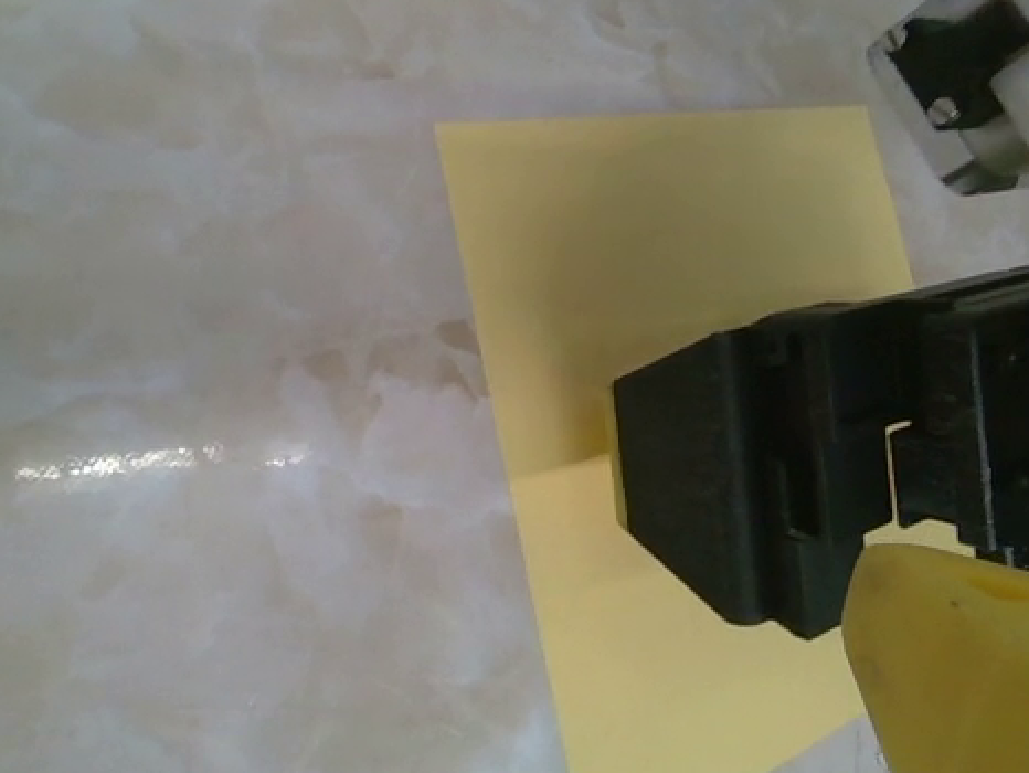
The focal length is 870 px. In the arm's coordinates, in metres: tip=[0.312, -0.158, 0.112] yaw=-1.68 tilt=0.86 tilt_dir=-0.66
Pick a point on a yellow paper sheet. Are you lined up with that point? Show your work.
Yellow paper sheet: at (617, 237)
Spot straight below the gripper: (165, 534)
Offset right in the picture: about 0.120 m
Offset up in the picture: about 0.079 m
Picture right, in the arm's axes = (cos(yaw), sin(yaw)) = (cos(-1.68), sin(-1.68)) = (-0.109, -0.994)
Picture up, in the arm's axes = (-sin(yaw), cos(yaw)) = (0.994, -0.109)
Move = offset right * picture right + offset up * picture up = 0.120 * (-0.109, -0.994) + 0.079 * (0.994, -0.109) = (0.065, -0.128) m
Target = tip + move = (0.312, -0.158) + (0.065, -0.128) = (0.377, -0.286) m
Length of the move = sqrt(0.065^2 + (-0.128)^2) = 0.144 m
Lined up (within 0.02 m)? 0.144 >= 0.02, so no
